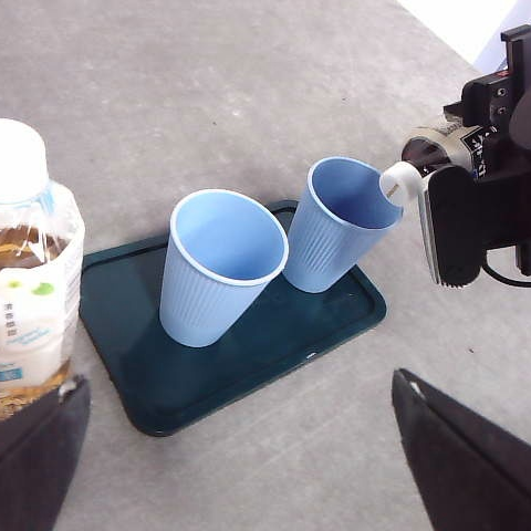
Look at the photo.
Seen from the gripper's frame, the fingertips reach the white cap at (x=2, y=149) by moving 0.096 m left, 0.044 m up and 0.097 m forward.
